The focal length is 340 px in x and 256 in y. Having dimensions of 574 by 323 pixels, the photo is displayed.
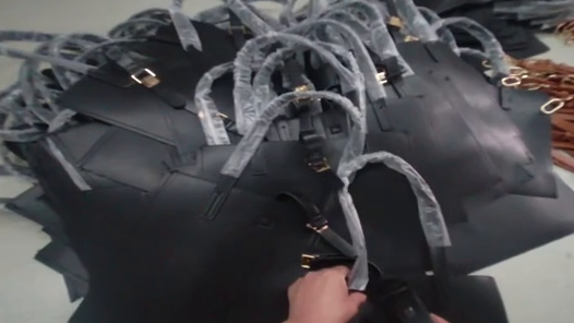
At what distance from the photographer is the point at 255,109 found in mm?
537

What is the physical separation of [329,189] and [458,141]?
25.2 cm

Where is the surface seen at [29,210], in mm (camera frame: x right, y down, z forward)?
(-354, 91, 510)

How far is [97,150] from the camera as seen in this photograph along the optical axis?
0.515 metres

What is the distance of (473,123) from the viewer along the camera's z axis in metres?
0.575

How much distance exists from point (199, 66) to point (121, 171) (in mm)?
267

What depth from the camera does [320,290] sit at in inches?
15.84

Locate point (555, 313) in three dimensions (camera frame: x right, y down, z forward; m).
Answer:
(0.373, 0.280, 0.438)

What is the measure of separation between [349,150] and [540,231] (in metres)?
0.357

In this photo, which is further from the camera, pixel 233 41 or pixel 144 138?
pixel 233 41

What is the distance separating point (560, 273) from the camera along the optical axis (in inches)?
18.76

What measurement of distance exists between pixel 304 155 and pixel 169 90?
0.824 feet

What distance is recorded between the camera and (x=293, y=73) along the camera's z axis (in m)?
0.604

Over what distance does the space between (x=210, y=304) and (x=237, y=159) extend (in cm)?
26.0

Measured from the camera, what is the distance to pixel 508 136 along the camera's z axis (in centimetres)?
60.0

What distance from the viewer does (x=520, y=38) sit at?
0.781m

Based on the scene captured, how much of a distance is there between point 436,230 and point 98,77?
1.928ft

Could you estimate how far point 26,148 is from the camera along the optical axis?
541 millimetres

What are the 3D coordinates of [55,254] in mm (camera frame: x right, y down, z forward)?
(-318, 172, 505)
